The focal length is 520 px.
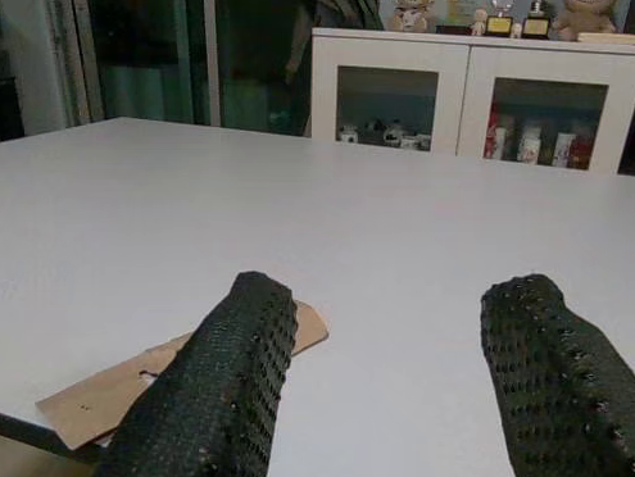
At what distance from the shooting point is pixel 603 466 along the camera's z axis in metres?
0.06

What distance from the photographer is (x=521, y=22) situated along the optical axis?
115.2 cm

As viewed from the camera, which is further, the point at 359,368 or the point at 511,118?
the point at 511,118

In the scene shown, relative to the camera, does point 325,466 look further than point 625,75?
No

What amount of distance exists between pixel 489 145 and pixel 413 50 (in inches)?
9.63

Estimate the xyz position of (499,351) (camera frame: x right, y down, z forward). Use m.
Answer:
(0.034, 0.021, 0.095)

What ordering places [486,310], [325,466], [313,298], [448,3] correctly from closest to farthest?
[486,310] → [325,466] → [313,298] → [448,3]

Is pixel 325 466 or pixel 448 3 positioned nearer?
pixel 325 466

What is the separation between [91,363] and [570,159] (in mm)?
1011

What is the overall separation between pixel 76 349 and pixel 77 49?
5.092 feet

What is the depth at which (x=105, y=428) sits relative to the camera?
0.23 meters

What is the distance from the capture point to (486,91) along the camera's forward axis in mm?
994

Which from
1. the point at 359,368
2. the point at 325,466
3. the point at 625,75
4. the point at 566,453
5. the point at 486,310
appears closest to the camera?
the point at 566,453

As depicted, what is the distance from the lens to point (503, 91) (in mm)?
1008

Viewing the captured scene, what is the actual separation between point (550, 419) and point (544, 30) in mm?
1244

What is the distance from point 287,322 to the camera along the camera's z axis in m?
0.10

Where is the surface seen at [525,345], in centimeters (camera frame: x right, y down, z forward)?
(3.4, 1.7, 8.1)

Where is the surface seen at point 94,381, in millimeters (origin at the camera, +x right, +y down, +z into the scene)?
(-113, 73, 267)

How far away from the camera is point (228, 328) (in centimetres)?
7.5

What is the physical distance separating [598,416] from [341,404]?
20.7cm

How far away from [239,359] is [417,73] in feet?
3.42

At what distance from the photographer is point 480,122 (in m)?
1.02

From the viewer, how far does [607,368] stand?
0.214 ft
